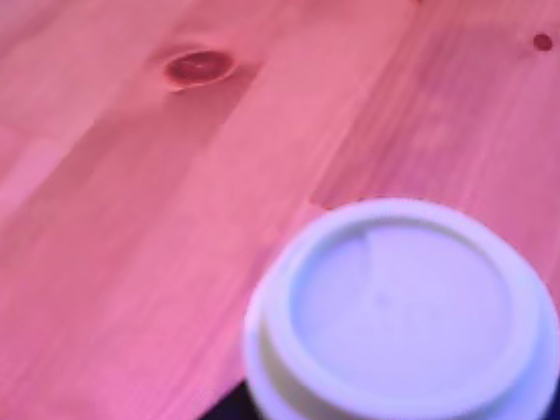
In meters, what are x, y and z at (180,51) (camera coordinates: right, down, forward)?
(-0.042, -0.068, 0.396)

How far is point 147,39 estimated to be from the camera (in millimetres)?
400

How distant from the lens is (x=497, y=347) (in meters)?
0.093

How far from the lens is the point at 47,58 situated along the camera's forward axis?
391 mm

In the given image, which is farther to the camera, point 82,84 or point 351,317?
point 82,84

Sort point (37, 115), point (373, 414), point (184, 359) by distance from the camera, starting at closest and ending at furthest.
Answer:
point (373, 414) < point (184, 359) < point (37, 115)

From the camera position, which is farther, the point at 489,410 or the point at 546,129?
the point at 546,129

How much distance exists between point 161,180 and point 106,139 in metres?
0.030

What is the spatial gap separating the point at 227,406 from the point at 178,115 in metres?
0.272

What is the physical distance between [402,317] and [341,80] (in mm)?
301

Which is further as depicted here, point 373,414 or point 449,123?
point 449,123

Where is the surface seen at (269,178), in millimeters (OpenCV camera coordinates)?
(-4, -12, 355)

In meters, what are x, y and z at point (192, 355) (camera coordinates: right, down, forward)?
(-0.028, 0.048, 0.310)

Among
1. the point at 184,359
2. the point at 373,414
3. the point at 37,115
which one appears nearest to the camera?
the point at 373,414

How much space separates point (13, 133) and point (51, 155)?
20 mm

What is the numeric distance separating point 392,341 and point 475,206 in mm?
263

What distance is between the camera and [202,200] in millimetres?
349

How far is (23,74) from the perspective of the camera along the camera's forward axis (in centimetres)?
38.5

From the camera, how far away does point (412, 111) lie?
0.379 m

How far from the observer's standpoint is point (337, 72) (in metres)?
0.391

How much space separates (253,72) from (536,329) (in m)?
0.307

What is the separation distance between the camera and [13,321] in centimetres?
31.7

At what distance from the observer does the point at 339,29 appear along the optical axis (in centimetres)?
40.8
